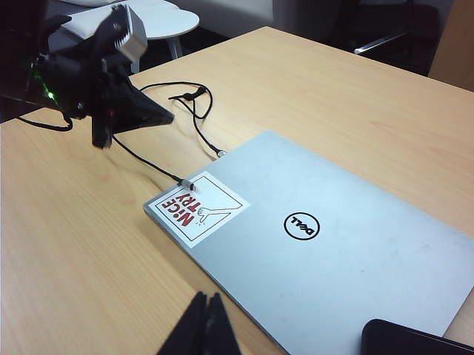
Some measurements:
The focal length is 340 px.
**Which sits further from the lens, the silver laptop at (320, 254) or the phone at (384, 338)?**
The silver laptop.

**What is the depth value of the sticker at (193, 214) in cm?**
40.1 cm.

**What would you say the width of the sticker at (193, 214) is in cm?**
9.0 cm.

